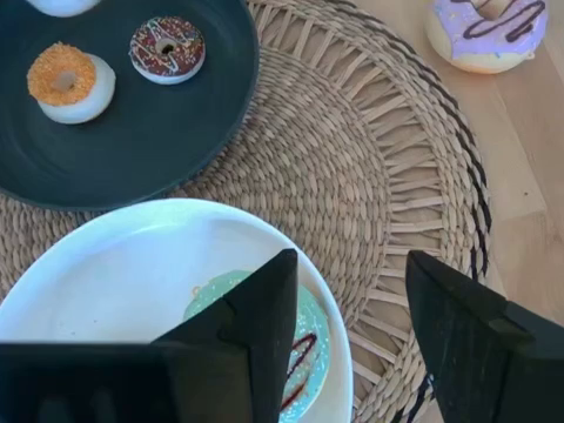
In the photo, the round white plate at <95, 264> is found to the left of the gripper.
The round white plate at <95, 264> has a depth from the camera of 9.0 inches.
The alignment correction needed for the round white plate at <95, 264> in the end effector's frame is 5.7 inches to the left and 2.2 inches down.
